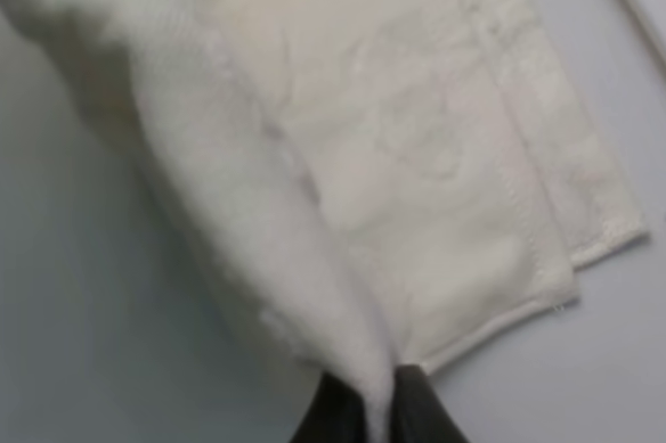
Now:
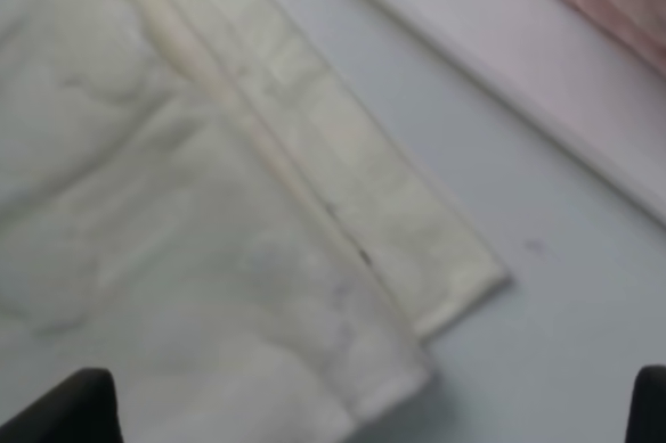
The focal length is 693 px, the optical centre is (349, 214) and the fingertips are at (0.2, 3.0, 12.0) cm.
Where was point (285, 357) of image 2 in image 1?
[453, 232]
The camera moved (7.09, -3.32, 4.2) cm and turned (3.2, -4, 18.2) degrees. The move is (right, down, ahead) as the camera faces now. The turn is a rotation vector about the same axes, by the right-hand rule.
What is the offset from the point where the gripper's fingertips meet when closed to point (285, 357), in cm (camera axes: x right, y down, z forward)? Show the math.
In image 1: (453, 232)
Lens distortion: small
Without the rotation = (453, 232) rotated by (-3.2, 4, -18.2) degrees = (509, 229)
Shift in x = 509 - 285 = 224 px
Pixels from centre = 509 - 349 = 160 px
Depth = (focal length * move right - pixels from centre * move ahead) / shift = (693 * 7.09 - 160 * 4.2) / 224 = (4913.37 - 672) / 224 = 4241.37 / 224 = 18.9 cm
Right of the camera = (x - centre x) * depth / focal length = (285 - 349) * 18.9 / 693 = -1.7 cm
Down from the camera = (y - centre y) * depth / focal length = (357 - 214) * 18.9 / 693 = 3.9 cm
Offset = (right, down, depth) - fingertips = (-1.7, 3.9, 18.9) - (0.2, 3.0, 12.0) = (-1.9, 0.9, 6.9) cm
Between the fingers? no
